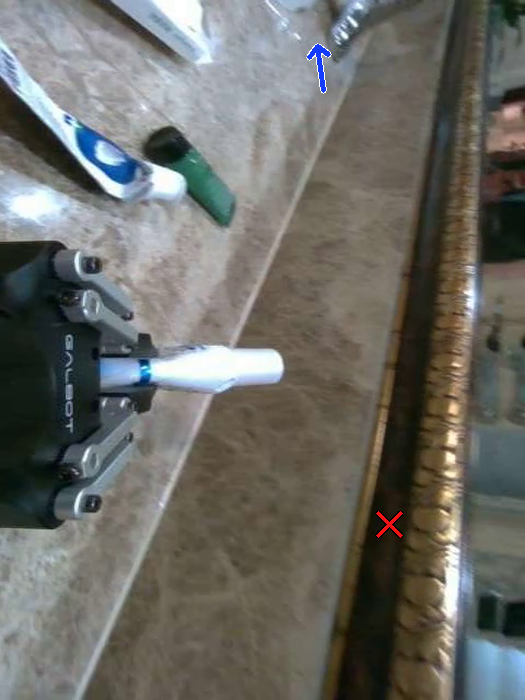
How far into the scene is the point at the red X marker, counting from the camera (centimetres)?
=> 23.8
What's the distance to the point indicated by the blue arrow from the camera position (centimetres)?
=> 56.9
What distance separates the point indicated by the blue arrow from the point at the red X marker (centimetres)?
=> 69.0
